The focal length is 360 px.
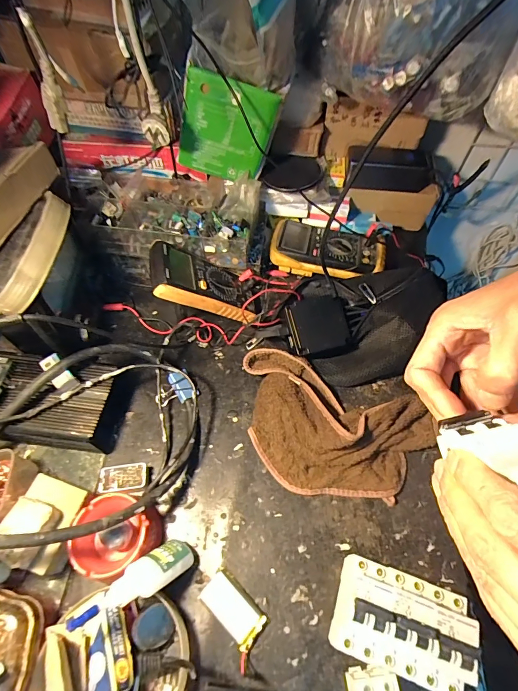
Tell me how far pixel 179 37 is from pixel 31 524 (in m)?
0.703

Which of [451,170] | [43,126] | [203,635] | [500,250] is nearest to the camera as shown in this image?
[203,635]

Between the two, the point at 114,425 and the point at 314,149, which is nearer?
the point at 114,425

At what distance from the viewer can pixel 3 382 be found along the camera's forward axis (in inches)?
17.49

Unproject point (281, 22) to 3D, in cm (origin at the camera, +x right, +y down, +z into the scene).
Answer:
(2.6, -37.0, 40.9)

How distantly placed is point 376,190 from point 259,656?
0.668 metres

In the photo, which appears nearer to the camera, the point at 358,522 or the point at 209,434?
the point at 358,522

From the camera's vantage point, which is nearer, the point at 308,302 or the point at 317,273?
the point at 308,302

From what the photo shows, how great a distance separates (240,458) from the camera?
452 millimetres

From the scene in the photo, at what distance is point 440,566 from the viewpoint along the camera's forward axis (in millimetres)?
383

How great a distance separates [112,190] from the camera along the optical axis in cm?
58.5

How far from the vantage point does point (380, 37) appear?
1.369 feet

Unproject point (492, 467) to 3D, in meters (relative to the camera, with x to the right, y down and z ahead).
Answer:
(0.119, 0.062, 0.180)

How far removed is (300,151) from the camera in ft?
1.973

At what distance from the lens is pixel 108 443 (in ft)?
1.523

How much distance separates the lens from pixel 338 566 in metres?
0.386

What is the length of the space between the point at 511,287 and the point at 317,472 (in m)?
0.290

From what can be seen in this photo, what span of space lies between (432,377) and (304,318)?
0.250m

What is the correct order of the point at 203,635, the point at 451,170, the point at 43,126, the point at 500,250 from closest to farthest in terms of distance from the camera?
the point at 203,635 < the point at 43,126 < the point at 451,170 < the point at 500,250

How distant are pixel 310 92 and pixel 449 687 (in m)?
0.721

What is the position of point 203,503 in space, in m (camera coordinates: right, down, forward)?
(-0.066, 0.189, 0.426)

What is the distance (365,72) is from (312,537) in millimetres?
573

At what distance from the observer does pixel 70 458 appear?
0.455 meters
